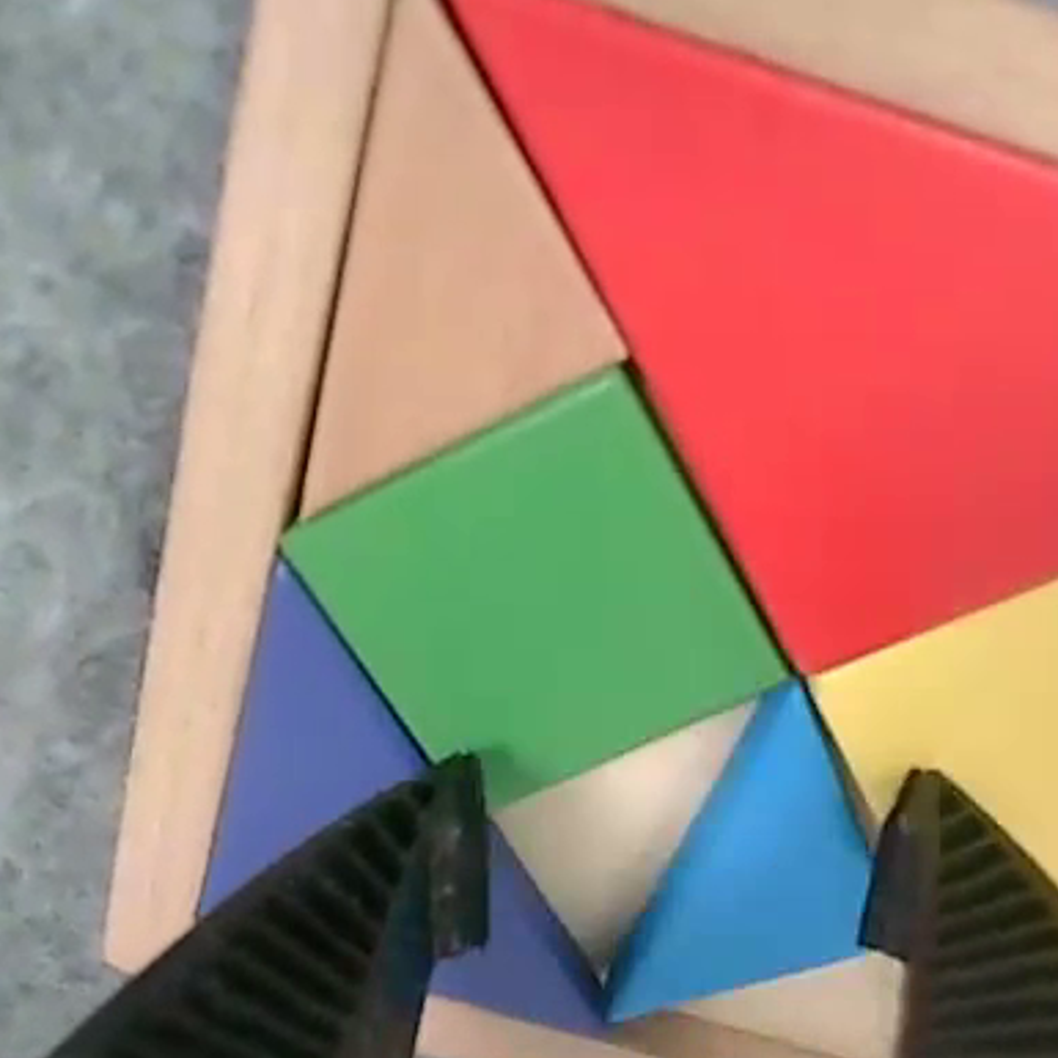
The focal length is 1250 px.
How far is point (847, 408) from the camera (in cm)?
11.4
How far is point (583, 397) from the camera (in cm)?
11.4
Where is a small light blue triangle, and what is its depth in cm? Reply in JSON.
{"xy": [765, 867], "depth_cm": 13.8}
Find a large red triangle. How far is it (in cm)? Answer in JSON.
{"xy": [916, 303], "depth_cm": 11.0}
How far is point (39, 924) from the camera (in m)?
0.159
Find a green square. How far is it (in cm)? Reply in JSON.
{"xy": [531, 592], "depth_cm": 12.4}
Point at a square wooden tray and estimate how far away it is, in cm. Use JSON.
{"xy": [229, 493], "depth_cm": 12.5}
